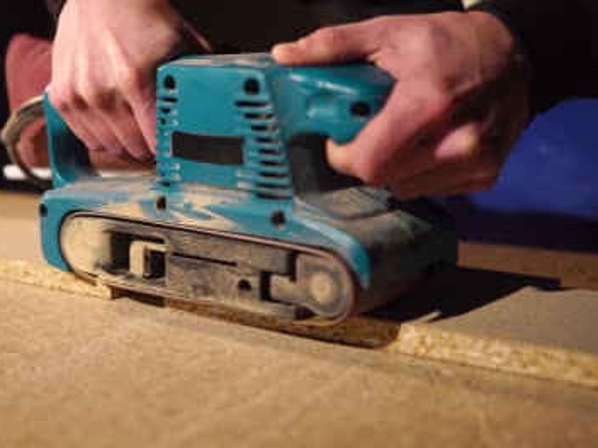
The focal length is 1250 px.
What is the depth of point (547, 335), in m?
0.90
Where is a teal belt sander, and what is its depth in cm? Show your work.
Location: (247, 199)
Edge pixels: (50, 189), (451, 219)
Apparent size = sqrt((451 - 50)^2 + (219 - 189)^2) = 402 px
Actual size: about 30.0 cm
Depth = focal length * actual size / apparent size = 1250 * 30.0 / 402 = 93.3 cm
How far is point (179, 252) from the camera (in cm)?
97.8
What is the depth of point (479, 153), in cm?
88.7
